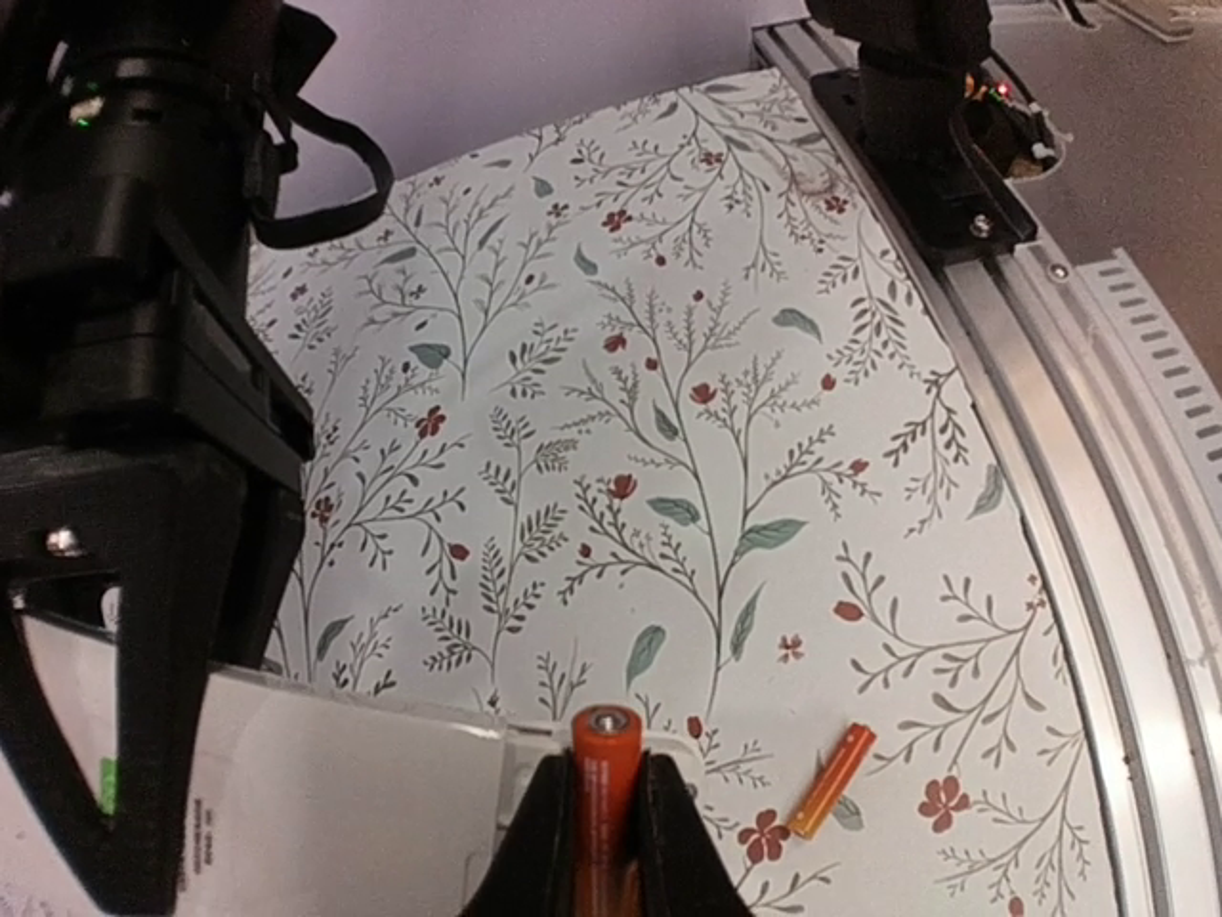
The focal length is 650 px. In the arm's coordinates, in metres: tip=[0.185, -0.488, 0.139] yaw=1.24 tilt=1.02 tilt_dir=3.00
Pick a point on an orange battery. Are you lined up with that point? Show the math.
Orange battery: at (833, 778)
Going straight down, the gripper lands at: (607, 786)
Gap right in the image ≈ 0.040 m
Gap up in the image ≈ 0.003 m
Image right, in the arm's axes = (cos(yaw), sin(yaw)) = (cos(1.24), sin(1.24)) = (0.325, 0.946)
Image up, in the arm's axes = (-sin(yaw), cos(yaw)) = (-0.946, 0.325)
Move = gap right × image right + gap up × image up = 0.040 × (0.325, 0.946) + 0.003 × (-0.946, 0.325) = (0.010, 0.039) m
Goal = tip + move = (0.185, -0.488) + (0.010, 0.039) = (0.195, -0.449) m
Distance to move = √(0.010² + 0.039²) = 0.040 m
Lined up (within 0.02 m)? 0.040 ≥ 0.02, so no
